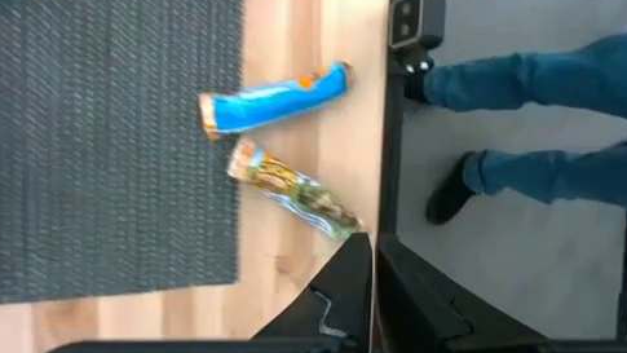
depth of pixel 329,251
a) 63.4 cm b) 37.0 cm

b

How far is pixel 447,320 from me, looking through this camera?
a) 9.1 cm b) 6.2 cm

b

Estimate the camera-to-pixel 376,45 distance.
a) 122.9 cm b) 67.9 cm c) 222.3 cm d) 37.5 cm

d

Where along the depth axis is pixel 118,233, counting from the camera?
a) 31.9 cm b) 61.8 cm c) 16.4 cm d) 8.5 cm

a

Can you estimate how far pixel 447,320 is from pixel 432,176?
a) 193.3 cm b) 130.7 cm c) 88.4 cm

b

